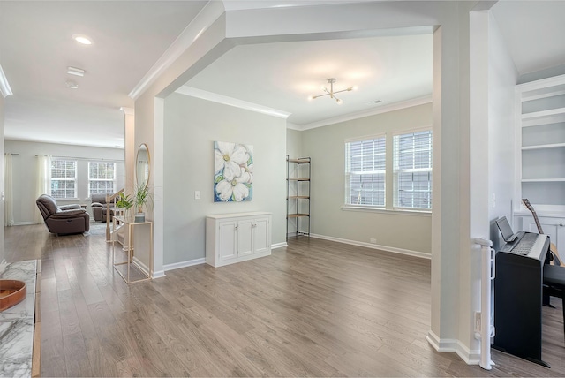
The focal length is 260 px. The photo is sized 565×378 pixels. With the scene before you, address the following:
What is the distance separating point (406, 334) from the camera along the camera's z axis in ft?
7.36

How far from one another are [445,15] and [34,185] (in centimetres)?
1138

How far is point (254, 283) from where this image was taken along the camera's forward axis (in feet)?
11.3

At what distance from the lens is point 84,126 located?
6.61m

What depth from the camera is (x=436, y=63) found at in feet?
6.70

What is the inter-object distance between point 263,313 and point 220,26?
2.63 meters

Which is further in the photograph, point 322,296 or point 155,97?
point 155,97

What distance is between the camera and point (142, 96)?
4066mm

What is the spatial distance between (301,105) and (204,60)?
2.73 metres

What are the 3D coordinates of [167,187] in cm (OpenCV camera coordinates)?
(-171, -2, 393)

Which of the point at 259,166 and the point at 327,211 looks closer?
the point at 259,166

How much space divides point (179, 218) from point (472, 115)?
3.79 m

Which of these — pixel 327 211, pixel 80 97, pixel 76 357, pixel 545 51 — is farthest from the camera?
pixel 327 211

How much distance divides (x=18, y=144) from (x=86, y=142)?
188cm

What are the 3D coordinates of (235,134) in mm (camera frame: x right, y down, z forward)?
(-853, -981, 4773)

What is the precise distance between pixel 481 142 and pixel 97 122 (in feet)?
23.9

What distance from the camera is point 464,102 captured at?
1949 mm

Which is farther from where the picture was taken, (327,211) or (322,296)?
(327,211)

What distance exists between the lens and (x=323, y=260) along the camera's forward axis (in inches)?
178

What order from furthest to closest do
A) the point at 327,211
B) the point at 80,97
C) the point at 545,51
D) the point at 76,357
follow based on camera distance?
1. the point at 327,211
2. the point at 80,97
3. the point at 545,51
4. the point at 76,357

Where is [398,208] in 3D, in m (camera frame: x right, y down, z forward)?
(2.19, 0.37, 4.98)

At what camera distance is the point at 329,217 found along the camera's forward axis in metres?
6.17

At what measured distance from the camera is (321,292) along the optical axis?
312cm
